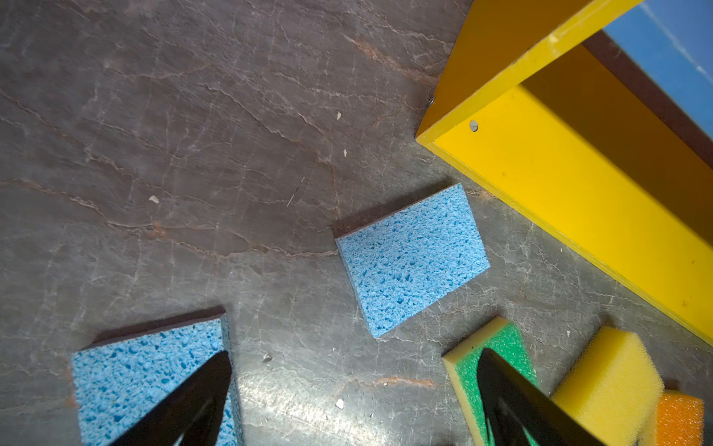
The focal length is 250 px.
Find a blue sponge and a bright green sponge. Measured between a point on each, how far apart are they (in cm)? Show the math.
Blue sponge: at (409, 257), depth ≈ 20.1 cm
Bright green sponge: at (498, 336), depth ≈ 21.3 cm
Difference across the image ≈ 10.2 cm
Depth difference = 21.3 - 20.1 = 1.2 cm
Total distance = sqrt(difference across the image^2 + depth difference^2) = sqrt(10.2^2 + 1.2^2) = 10.3 cm
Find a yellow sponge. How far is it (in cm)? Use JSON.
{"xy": [607, 394], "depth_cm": 23.3}
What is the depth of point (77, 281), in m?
0.15
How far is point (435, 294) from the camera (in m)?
0.20
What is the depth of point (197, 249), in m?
0.17
